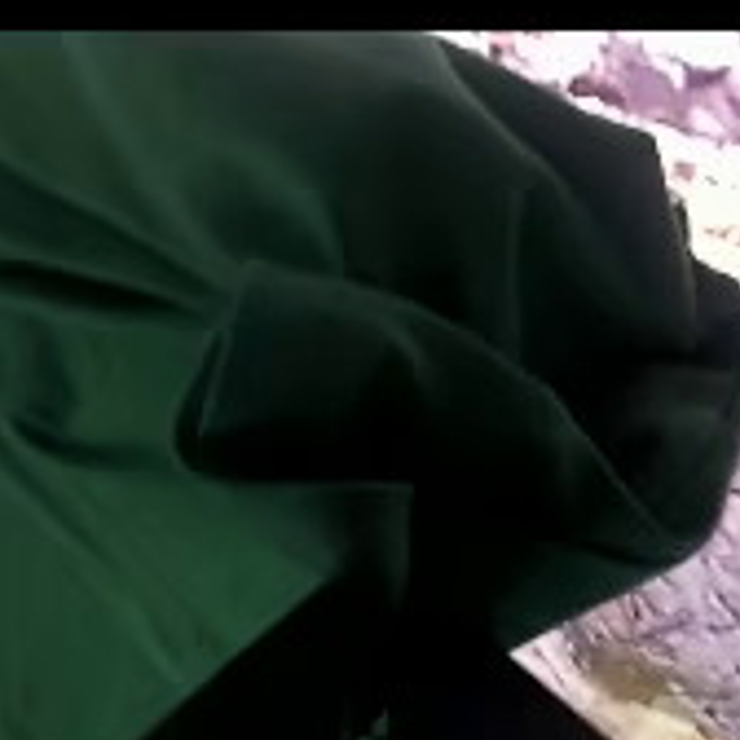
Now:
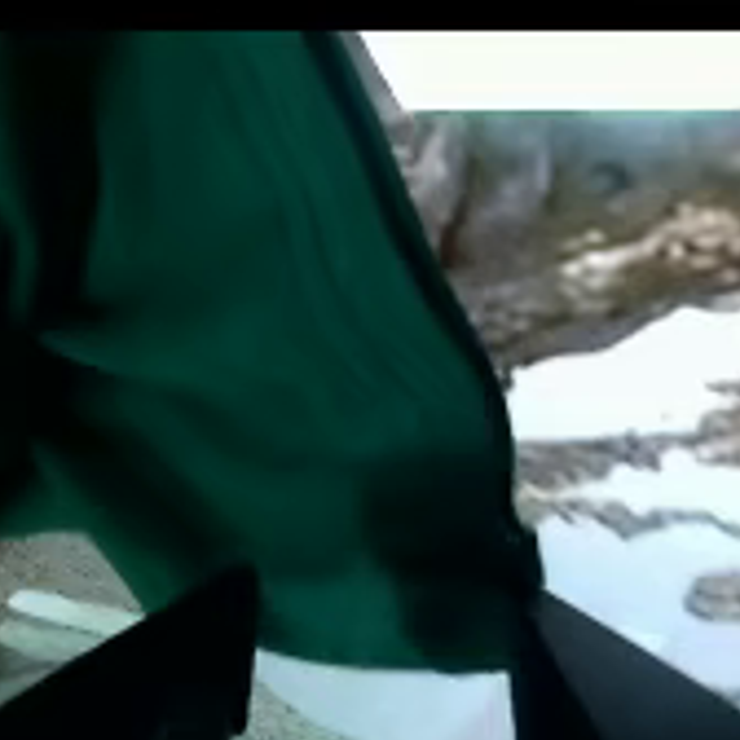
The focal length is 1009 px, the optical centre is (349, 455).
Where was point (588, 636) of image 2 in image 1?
on the gripper
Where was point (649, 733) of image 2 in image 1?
on the gripper
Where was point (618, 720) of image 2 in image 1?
on the gripper
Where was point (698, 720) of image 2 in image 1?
on the gripper
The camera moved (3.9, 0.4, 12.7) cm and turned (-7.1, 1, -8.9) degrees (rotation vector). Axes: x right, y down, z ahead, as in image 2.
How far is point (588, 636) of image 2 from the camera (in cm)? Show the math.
Same point in image 1: it moves with the camera, so can't triangulate
Depth by eye ≈ 16.1 cm
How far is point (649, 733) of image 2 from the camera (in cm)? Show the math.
Same point in image 1: it moves with the camera, so can't triangulate
Depth by eye ≈ 13.0 cm
